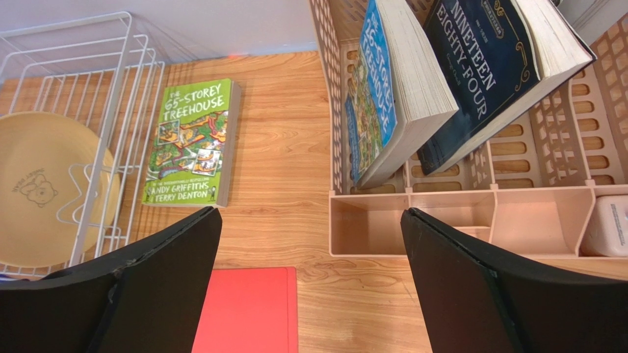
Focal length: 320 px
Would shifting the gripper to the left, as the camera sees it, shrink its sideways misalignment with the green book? yes
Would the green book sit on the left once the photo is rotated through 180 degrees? no
